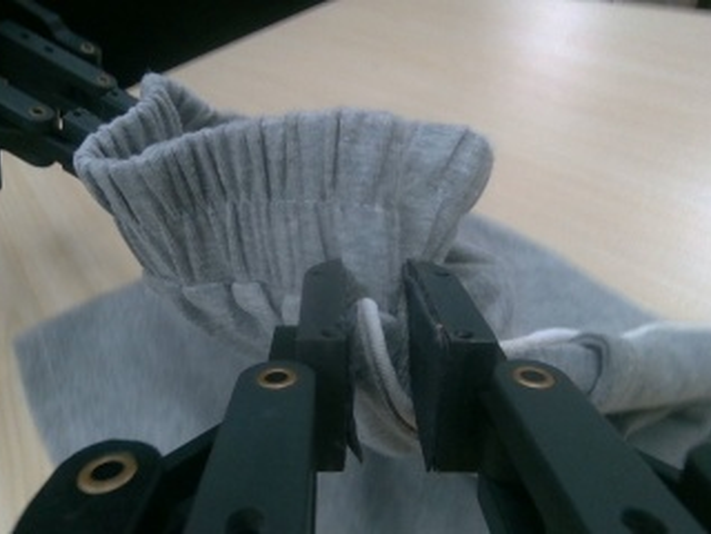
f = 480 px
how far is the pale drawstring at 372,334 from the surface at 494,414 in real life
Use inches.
approx. 1.2 inches
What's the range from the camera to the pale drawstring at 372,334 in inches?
approx. 3.8 inches
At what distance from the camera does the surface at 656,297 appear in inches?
approx. 8.2 inches
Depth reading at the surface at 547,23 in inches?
approx. 15.6 inches
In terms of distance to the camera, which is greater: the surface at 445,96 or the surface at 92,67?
the surface at 445,96
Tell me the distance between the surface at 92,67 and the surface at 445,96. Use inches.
approx. 9.2 inches
